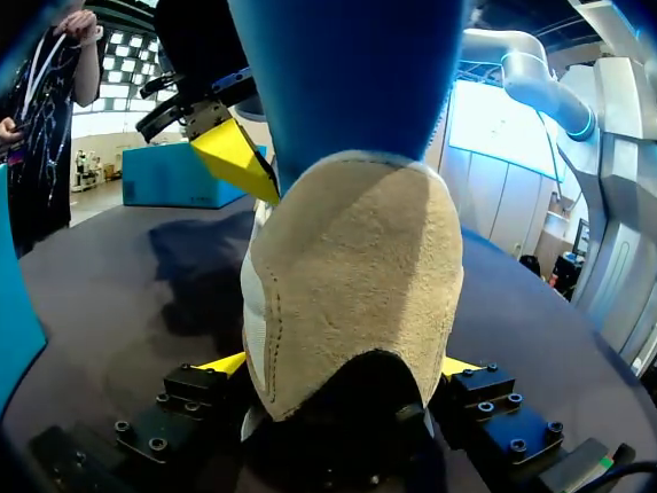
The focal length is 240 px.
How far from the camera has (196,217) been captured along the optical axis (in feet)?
1.303

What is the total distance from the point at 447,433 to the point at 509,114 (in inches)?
86.59

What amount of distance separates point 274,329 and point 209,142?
0.246ft

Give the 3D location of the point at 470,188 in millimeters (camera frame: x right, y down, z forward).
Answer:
(1415, -607, 2092)

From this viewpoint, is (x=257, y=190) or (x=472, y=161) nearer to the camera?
(x=257, y=190)

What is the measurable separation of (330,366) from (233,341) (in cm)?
11.7

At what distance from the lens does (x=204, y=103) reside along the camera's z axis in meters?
0.099

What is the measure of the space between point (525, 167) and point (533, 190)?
0.938 meters

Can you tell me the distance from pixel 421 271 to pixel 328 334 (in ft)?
0.094

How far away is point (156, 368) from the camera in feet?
0.357

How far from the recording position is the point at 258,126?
233.4 cm

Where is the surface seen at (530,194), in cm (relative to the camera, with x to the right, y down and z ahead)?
(222.8, -63.4, 196.6)

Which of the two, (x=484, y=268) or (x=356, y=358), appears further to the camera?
(x=484, y=268)

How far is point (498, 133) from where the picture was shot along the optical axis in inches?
56.86

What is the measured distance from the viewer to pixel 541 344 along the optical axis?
16.0 centimetres

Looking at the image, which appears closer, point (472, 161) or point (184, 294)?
point (184, 294)

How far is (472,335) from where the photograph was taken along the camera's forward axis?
17.8cm

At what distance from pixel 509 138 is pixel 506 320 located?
1963mm

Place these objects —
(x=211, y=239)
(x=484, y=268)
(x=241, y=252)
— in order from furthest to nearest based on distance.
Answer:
(x=484, y=268), (x=211, y=239), (x=241, y=252)

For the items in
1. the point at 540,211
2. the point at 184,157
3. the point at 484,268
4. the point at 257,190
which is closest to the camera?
the point at 257,190

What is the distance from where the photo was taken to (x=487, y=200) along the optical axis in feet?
6.902

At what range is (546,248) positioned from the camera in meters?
2.031

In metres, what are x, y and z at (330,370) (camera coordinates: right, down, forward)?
(0.000, 0.033, 0.059)
